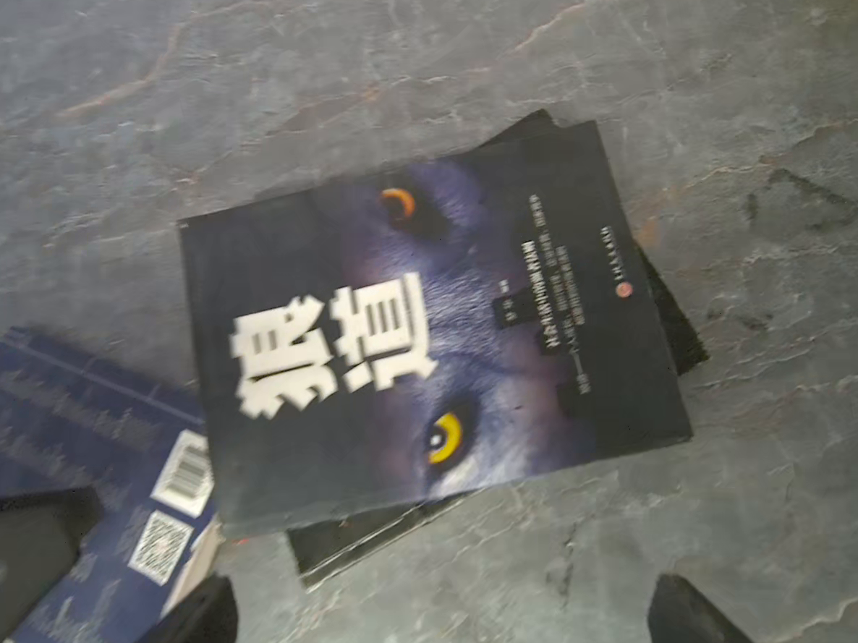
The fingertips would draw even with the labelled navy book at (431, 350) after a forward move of 14 cm.
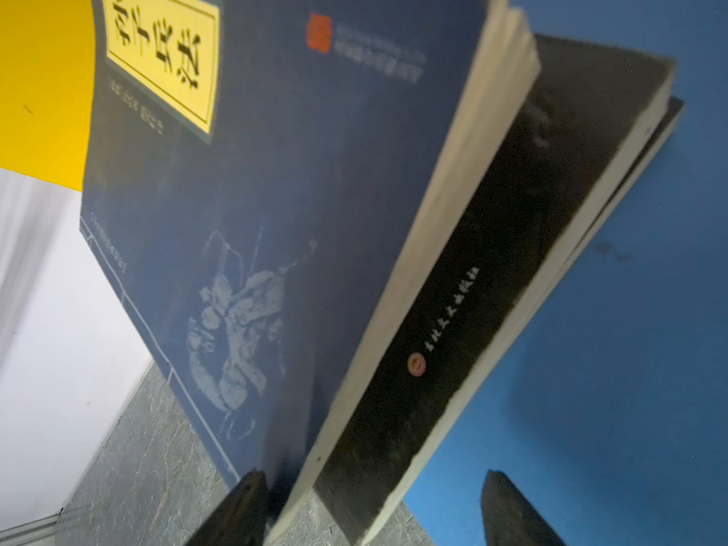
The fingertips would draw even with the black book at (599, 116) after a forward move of 2 cm.
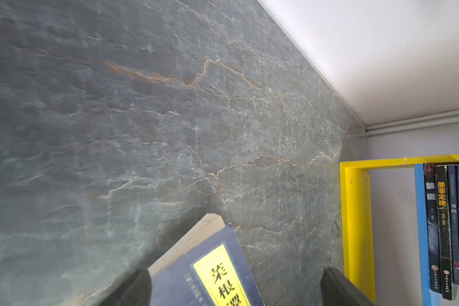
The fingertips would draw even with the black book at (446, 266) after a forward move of 16 cm.
